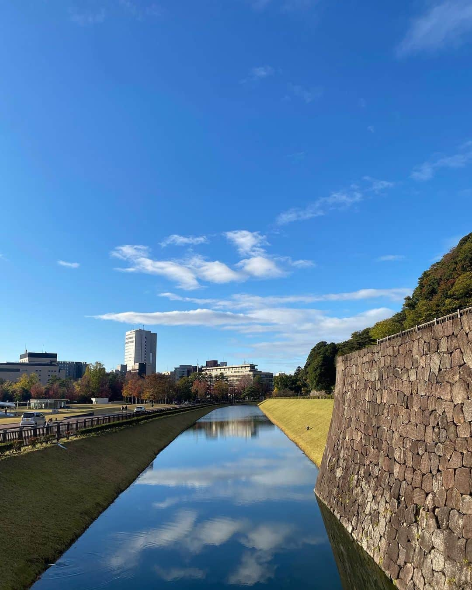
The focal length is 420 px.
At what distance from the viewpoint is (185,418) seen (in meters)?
78.9

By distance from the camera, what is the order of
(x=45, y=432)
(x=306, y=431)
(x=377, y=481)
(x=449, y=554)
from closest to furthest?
(x=449, y=554), (x=377, y=481), (x=45, y=432), (x=306, y=431)

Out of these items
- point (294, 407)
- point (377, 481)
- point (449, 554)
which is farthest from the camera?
point (294, 407)

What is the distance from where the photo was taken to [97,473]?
26.7m

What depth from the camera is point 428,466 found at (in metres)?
12.4

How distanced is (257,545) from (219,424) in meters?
58.7

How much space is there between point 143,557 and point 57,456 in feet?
35.0

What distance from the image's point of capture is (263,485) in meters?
29.1

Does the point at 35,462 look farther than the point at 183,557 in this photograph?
Yes

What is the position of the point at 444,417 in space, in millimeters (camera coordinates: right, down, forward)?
(5982, 3514, 12086)

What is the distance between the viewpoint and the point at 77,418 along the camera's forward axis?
5909 centimetres

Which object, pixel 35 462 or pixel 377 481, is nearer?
pixel 377 481

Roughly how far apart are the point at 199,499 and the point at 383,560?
14.5 m

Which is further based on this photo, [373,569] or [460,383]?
[373,569]

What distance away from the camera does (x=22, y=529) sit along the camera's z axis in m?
15.6

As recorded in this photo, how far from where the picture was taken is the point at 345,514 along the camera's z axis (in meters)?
18.5

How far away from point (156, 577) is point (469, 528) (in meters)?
10.7

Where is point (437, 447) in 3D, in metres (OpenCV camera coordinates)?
(5.82, 4.39, 12.16)

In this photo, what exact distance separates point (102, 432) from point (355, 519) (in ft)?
86.6

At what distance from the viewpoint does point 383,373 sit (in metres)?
17.6

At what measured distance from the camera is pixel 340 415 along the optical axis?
2425 centimetres

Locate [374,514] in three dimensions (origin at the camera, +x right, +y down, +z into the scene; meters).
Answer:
(5.04, 7.97, 15.30)

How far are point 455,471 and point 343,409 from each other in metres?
12.8
